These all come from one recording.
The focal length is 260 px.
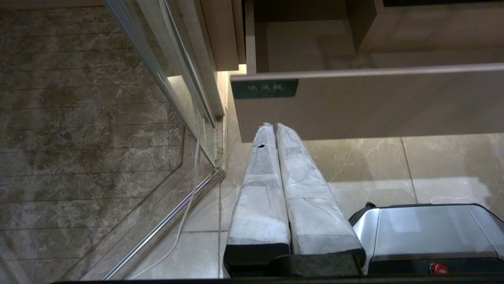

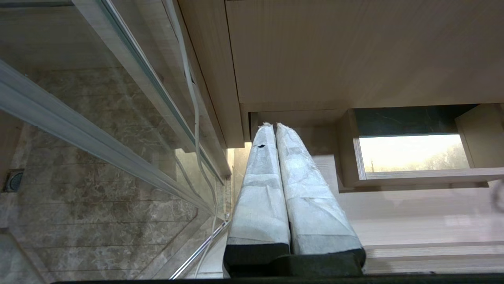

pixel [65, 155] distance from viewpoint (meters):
1.02
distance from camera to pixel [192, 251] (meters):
0.88
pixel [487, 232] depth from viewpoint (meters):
0.68
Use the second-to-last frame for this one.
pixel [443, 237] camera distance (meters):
0.48
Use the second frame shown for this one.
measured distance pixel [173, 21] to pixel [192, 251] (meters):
0.79
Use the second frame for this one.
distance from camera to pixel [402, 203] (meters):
0.71
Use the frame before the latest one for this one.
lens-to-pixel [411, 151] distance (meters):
0.79
